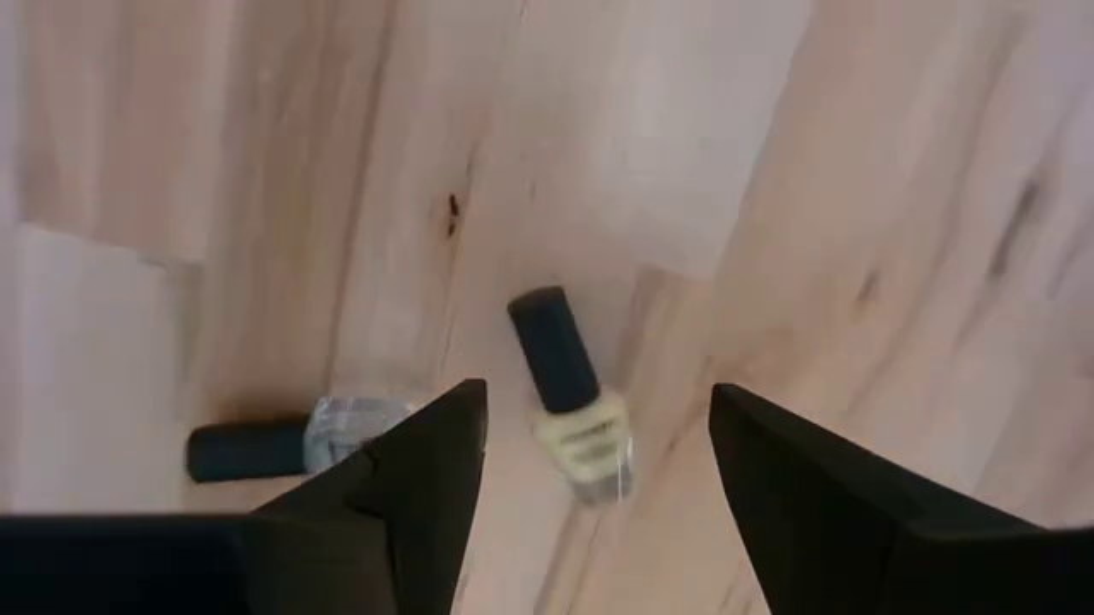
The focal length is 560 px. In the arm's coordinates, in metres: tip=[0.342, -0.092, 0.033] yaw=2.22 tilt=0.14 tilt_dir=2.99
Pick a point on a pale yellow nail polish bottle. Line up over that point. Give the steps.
Pale yellow nail polish bottle: pixel (573, 402)
Spot straight below the gripper: (571, 342)
Offset right in the picture ≈ 0.001 m
Offset up in the picture ≈ -0.016 m
Picture right, in the arm's axes = (cos(yaw), sin(yaw)) = (cos(2.22), sin(2.22)) = (-0.605, 0.797)
Picture up, in the arm's axes = (-sin(yaw), cos(yaw)) = (-0.797, -0.605)
Move = offset right · picture right + offset up · picture up = 0.001 · (-0.605, 0.797) + (-0.016) · (-0.797, -0.605) = (0.012, 0.010) m
New position = tip + move = (0.342, -0.092) + (0.012, 0.010) = (0.354, -0.082) m
Length of the move = √(0.012² + 0.010²) = 0.016 m
Lined up before moving (within 0.02 m)? 0.016 < 0.02, so yes
